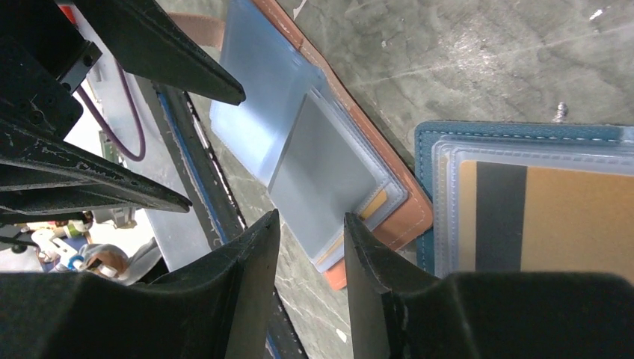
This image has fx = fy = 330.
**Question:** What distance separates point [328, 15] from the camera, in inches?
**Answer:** Approximately 5.5 in.

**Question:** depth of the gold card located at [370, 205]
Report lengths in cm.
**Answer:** Approximately 14.0 cm.

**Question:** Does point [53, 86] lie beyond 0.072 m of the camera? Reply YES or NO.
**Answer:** YES

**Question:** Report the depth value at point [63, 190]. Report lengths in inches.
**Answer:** About 5.9 in.

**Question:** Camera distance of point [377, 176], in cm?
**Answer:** 13.3 cm.

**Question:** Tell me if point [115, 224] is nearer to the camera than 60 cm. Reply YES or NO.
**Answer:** NO

